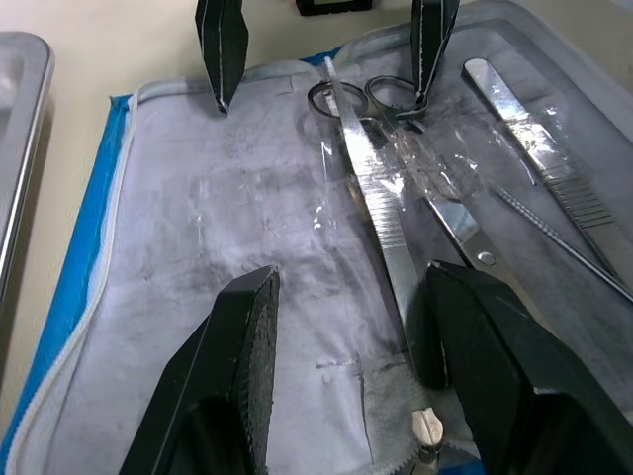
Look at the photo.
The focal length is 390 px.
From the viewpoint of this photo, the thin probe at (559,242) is 101 mm away.
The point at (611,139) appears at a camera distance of 116 mm.
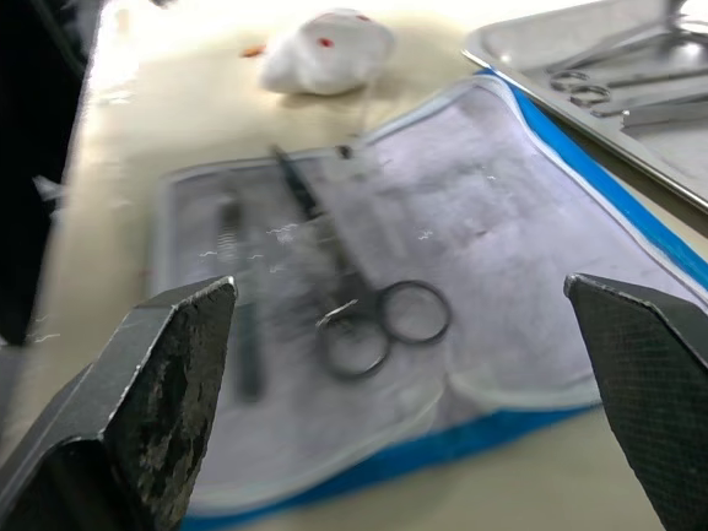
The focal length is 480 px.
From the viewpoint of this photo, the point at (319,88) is 280 mm away.
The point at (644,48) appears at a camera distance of 303 mm.
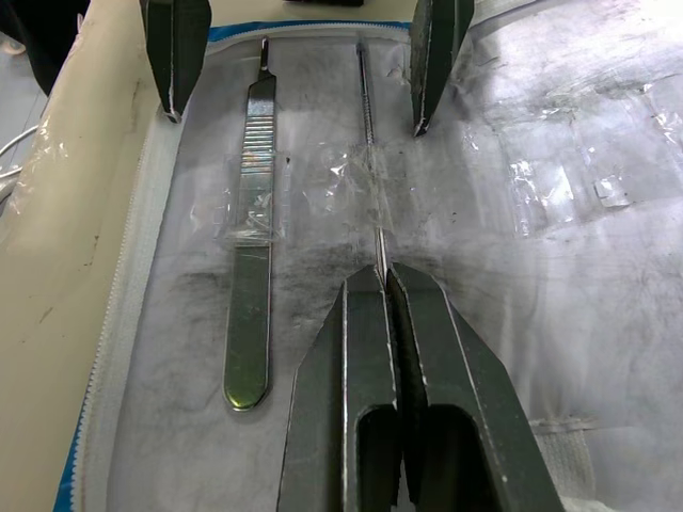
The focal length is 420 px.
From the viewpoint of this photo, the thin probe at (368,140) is 124 mm away.
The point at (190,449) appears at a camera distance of 85 mm.
